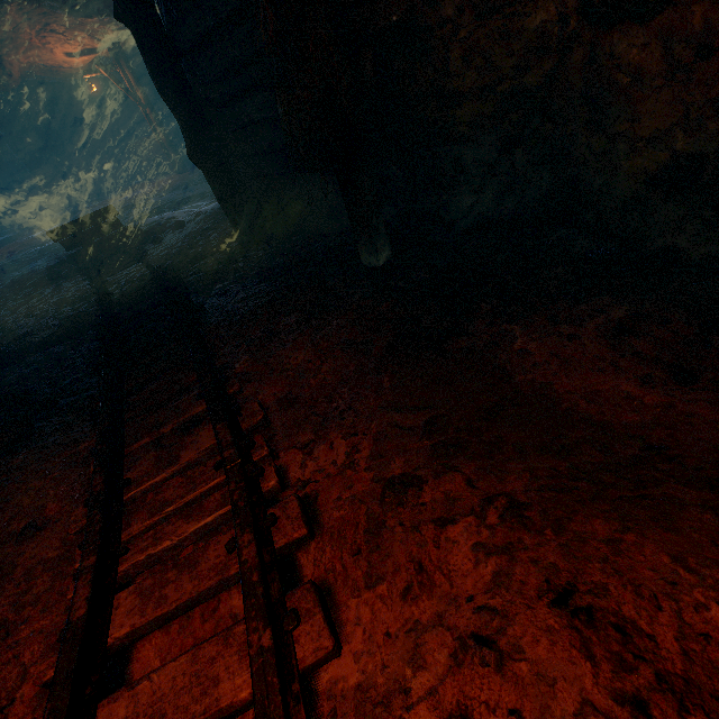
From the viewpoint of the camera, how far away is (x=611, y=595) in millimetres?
1060

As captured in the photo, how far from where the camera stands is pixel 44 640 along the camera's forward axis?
1.50m

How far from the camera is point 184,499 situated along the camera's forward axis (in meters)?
1.86

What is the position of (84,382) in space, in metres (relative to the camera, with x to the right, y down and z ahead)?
(-2.67, 0.22, 3.50)

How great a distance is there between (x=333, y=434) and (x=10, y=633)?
67.3 inches

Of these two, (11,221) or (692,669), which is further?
(11,221)

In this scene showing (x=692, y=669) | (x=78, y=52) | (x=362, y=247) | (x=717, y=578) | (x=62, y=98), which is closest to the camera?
(x=692, y=669)

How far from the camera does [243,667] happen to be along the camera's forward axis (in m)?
1.22

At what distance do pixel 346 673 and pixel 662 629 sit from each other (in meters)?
0.95

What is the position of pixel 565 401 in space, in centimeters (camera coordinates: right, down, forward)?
(105, 22, 184)

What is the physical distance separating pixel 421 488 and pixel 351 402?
776 millimetres

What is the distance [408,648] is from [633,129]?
2.94 m

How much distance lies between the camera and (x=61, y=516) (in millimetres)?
2047

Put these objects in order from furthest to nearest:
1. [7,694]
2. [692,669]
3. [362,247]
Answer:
[362,247] → [7,694] → [692,669]

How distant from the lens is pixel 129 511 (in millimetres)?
1980

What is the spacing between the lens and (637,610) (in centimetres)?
102

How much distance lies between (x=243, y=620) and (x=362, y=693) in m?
0.49

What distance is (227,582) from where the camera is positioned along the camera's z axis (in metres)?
1.52

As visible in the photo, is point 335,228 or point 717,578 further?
point 335,228

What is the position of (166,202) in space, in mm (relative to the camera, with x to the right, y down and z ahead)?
(-5456, -4438, 10180)

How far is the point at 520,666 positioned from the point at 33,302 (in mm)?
7807

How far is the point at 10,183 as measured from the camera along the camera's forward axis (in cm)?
2548

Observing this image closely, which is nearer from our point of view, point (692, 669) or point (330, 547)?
point (692, 669)
